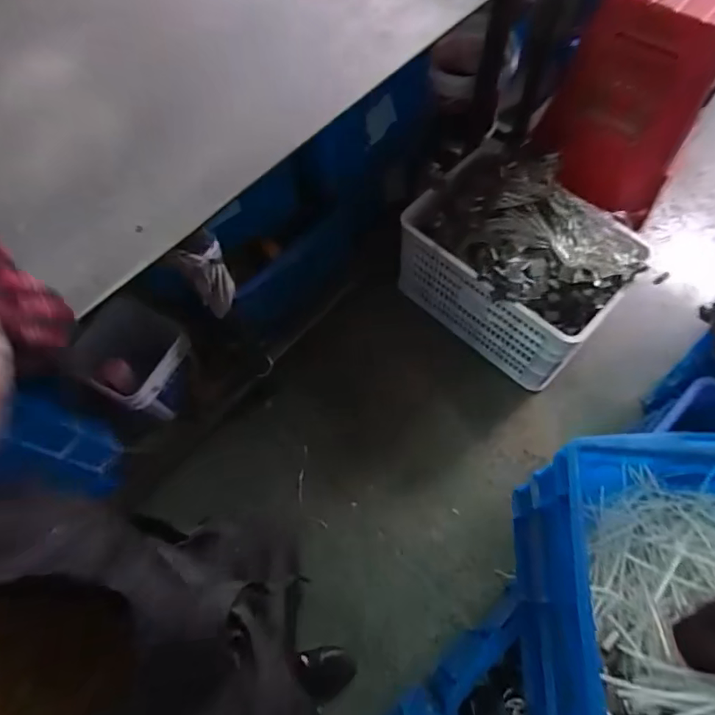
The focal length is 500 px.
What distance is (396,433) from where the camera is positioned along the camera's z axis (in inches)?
55.06

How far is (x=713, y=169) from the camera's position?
1.86 meters

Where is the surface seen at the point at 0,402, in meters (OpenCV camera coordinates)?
(-0.113, 0.014, 0.159)

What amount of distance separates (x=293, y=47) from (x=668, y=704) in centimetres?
121.2

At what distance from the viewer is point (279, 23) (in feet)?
3.31

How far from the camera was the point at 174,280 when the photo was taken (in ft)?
4.11

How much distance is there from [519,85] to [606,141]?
26.06 inches

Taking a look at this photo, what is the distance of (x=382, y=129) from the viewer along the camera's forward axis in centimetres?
125.4

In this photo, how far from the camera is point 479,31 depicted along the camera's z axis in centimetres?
152.8

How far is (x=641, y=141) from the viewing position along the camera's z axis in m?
1.25

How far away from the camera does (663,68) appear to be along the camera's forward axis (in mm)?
1134

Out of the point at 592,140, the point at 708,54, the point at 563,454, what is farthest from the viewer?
the point at 592,140

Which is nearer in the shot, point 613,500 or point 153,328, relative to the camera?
point 613,500

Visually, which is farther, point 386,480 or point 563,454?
point 386,480

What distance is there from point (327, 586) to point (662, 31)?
147.0 centimetres

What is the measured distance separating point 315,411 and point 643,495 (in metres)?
0.86

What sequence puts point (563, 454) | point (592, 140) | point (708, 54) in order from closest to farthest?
1. point (563, 454)
2. point (708, 54)
3. point (592, 140)

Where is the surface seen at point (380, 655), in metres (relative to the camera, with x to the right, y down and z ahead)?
(0.052, 0.671, 1.135)

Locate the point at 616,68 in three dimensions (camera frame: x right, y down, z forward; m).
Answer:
(0.605, -0.678, 1.179)

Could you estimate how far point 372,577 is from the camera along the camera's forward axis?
125.1 centimetres

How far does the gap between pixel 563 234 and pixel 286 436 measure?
2.916 feet

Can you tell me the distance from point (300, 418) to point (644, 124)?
3.755 feet

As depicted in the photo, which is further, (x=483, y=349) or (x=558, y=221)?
(x=483, y=349)
